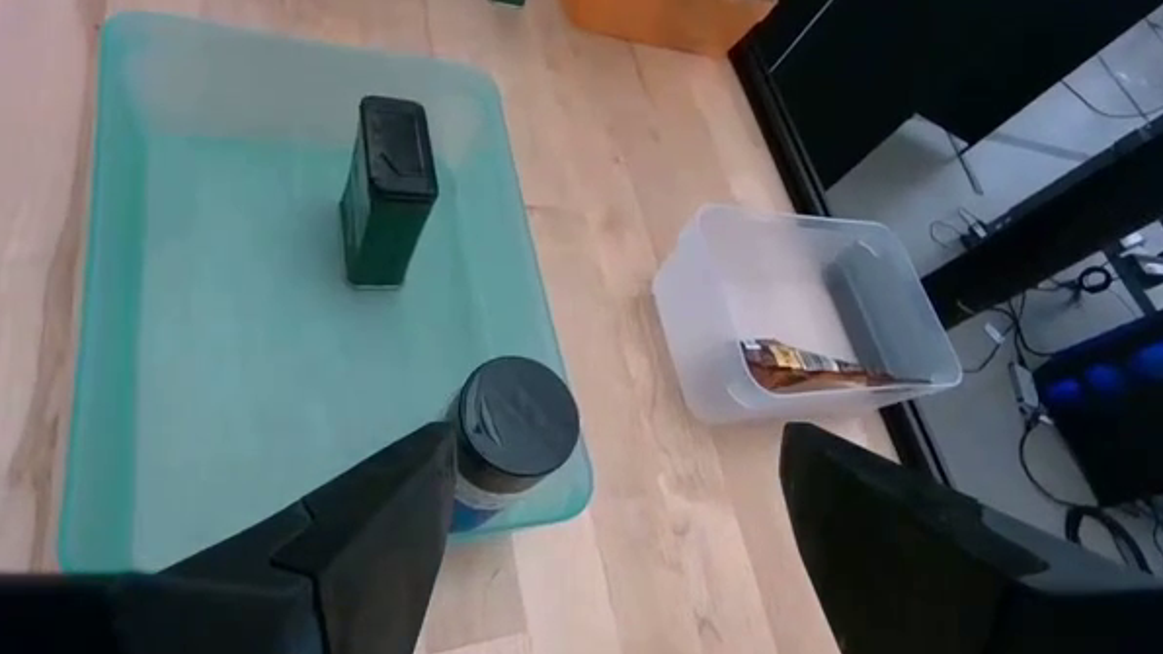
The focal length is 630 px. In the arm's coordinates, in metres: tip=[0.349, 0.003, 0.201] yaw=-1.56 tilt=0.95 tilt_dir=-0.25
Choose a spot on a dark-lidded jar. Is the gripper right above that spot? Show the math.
Dark-lidded jar: pixel (512, 412)
Going straight down, the gripper lands at: (419, 605)
Error right in the image ≈ 0.008 m
Error up in the image ≈ 0.047 m
Image right, in the arm's axes = (cos(yaw), sin(yaw)) = (cos(-1.56), sin(-1.56)) = (0.011, -1.000)
Image up, in the arm's axes = (-sin(yaw), cos(yaw)) = (1.000, 0.011)
Move = error right × image right + error up × image up = 0.008 × (0.011, -1.000) + 0.047 × (1.000, 0.011) = (0.047, -0.007) m
Goal = tip + move = (0.349, 0.003) + (0.047, -0.007) = (0.396, -0.004) m
Distance to move = √(0.047² + (-0.007)²) = 0.048 m
Lined up (within 0.02 m)? 0.048 ≥ 0.02, so no
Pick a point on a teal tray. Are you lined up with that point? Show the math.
Teal tray: pixel (262, 371)
Going straight down, the gripper lands at: (419, 605)
Error right in the image ≈ -0.088 m
Error up in the image ≈ 0.098 m
Image right, in the arm's axes = (cos(yaw), sin(yaw)) = (cos(-1.56), sin(-1.56)) = (0.011, -1.000)
Image up, in the arm's axes = (-sin(yaw), cos(yaw)) = (1.000, 0.011)
Move = error right × image right + error up × image up = -0.088 × (0.011, -1.000) + 0.098 × (1.000, 0.011) = (0.097, 0.089) m
Goal = tip + move = (0.349, 0.003) + (0.097, 0.089) = (0.446, 0.092) m
Distance to move = √(0.097² + 0.089²) = 0.132 m
Lined up (within 0.02 m)? 0.132 ≥ 0.02, so no
